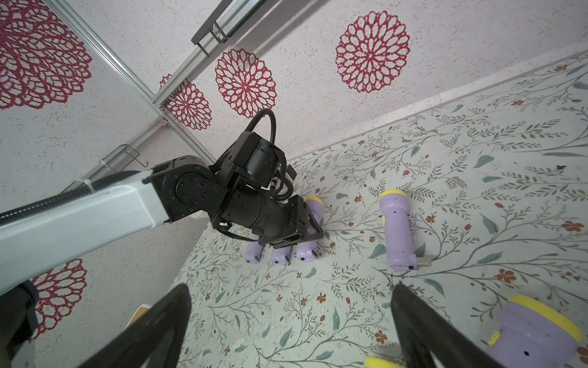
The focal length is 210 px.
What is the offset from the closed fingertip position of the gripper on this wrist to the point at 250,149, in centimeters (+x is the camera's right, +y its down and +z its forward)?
(-5.5, -9.0, 17.8)

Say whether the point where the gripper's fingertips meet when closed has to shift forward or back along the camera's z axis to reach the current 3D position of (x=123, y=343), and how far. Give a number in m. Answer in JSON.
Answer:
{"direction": "back", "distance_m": 0.033}

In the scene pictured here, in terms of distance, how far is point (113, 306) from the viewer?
0.610m

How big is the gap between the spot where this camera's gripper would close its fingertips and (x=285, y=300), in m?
0.336

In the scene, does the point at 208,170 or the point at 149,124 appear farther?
the point at 149,124

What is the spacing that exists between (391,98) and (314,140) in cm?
26.6

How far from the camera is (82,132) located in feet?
2.065

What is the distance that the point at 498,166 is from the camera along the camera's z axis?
12.97 inches

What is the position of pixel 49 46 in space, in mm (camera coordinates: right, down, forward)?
(-722, -370, 609)

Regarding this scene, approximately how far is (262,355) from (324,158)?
0.472 m

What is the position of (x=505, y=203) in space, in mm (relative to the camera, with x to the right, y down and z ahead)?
(303, 30, 291)

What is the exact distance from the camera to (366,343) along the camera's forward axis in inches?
10.87

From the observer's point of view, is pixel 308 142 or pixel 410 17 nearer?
pixel 410 17

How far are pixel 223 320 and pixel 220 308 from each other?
0.031 m

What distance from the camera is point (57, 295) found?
534 mm

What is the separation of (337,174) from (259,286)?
0.315 m

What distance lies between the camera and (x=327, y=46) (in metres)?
0.522

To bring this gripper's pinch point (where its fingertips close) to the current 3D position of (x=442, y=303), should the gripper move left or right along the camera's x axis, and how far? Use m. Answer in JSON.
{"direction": "right", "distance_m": 0.189}

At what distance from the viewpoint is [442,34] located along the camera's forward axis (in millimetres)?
453

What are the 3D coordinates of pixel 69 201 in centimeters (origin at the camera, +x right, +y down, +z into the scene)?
(-21.6, 2.0, 20.0)

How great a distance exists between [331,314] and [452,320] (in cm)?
15.8

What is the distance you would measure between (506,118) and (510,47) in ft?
0.597

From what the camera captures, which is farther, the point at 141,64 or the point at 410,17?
the point at 141,64

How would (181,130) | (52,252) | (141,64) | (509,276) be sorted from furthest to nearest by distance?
(181,130)
(141,64)
(509,276)
(52,252)

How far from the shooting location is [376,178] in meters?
0.461

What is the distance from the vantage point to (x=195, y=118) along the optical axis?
813mm

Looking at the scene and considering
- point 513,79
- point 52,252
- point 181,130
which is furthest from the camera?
point 181,130
